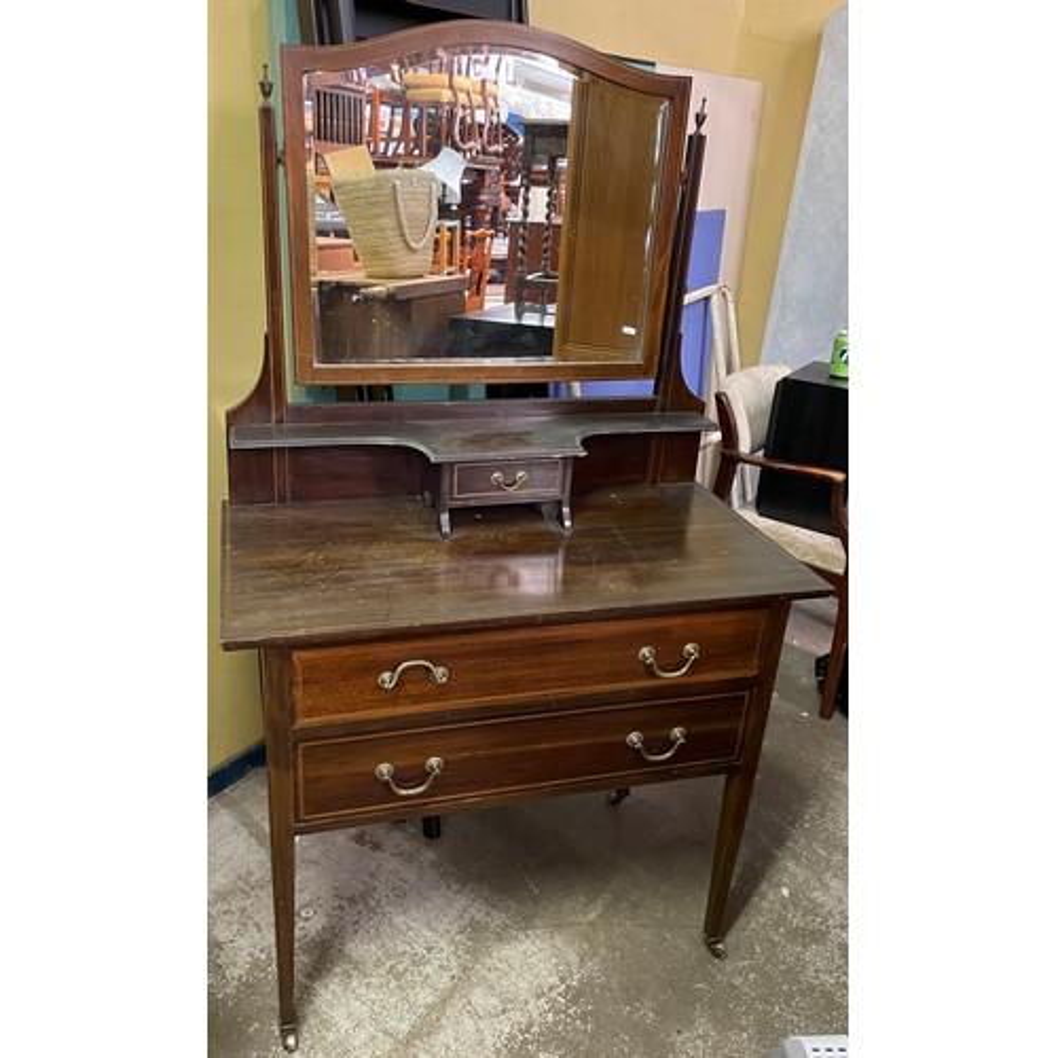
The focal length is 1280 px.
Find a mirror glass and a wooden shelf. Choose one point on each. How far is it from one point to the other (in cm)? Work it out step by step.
Mirror glass: pixel (479, 212), depth: about 236.8 cm
Wooden shelf: pixel (470, 434), depth: about 238.1 cm
Offset in the image plane: about 40.9 cm
Depth offset = 238.1 - 236.8 = 1.3 cm
Straight-line distance = sqrt(offset in the image plane^2 + depth offset^2) = sqrt(40.9^2 + 1.3^2) = 40.9 cm
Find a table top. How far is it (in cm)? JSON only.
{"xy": [487, 563], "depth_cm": 225.2}
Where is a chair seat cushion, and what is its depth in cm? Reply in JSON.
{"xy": [800, 542], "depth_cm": 343.5}
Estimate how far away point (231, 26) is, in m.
2.41
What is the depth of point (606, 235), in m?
2.46
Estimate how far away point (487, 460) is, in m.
2.31
